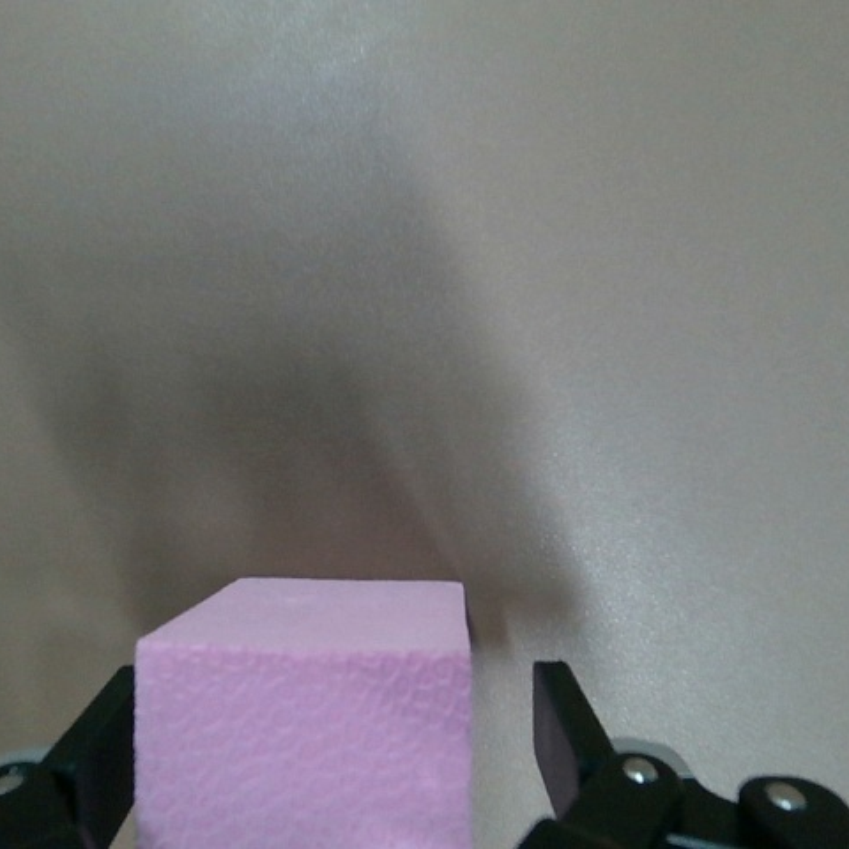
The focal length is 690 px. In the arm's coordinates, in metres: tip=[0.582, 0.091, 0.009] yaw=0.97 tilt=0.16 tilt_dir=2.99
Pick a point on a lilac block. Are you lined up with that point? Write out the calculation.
Lilac block: pixel (303, 706)
Going straight down, the gripper lands at: (346, 676)
Error right in the image ≈ 0.001 m
Error up in the image ≈ 0.015 m, after correcting for the viewing angle (in raw pixels, the point is below the landing spot)
Image right, in the arm's axes = (cos(yaw), sin(yaw)) = (cos(0.97), sin(0.97)) = (0.565, 0.825)
Image up, in the arm's axes = (-sin(yaw), cos(yaw)) = (-0.825, 0.565)
Move = error right × image right + error up × image up = 0.001 × (0.565, 0.825) + 0.015 × (-0.825, 0.565) = (-0.012, 0.009) m
New position = tip + move = (0.582, 0.091) + (-0.012, 0.009) = (0.570, 0.100) m
Distance to move = √((-0.012)² + 0.009²) = 0.015 m
Lined up (within 0.02 m)? 0.015 < 0.02, so yes
